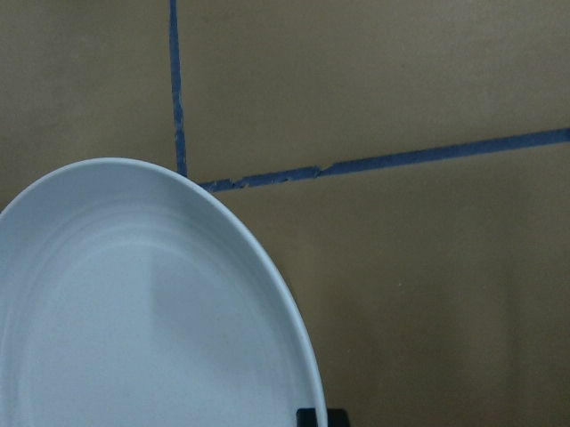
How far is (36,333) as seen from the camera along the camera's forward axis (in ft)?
0.708

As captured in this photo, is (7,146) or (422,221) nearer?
(422,221)

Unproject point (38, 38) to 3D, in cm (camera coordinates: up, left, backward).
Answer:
(19.1, 27.2, -45.1)

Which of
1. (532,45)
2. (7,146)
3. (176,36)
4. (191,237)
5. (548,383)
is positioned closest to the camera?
(191,237)

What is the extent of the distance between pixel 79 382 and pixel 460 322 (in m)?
0.248

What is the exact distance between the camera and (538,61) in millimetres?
300

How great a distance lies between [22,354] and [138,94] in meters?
0.264

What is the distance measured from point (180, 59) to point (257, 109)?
3.87 inches

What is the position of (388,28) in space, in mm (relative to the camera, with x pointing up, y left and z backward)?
(150, -84, -336)

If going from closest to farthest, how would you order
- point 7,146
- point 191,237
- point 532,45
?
point 191,237 < point 532,45 < point 7,146

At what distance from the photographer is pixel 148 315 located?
0.192m

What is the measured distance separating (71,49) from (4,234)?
11.98 inches

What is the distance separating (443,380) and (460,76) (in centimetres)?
22.7

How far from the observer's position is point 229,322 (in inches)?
6.94

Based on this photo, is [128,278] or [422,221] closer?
[128,278]

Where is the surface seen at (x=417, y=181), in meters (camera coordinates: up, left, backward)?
(0.023, -0.101, -0.316)

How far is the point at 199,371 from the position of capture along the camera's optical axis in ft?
0.593

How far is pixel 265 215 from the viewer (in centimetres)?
34.9

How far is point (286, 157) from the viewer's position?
34.9cm

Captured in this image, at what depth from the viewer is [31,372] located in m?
0.215

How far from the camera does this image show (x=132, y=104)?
0.402 metres

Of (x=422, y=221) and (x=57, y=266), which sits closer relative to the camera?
(x=57, y=266)
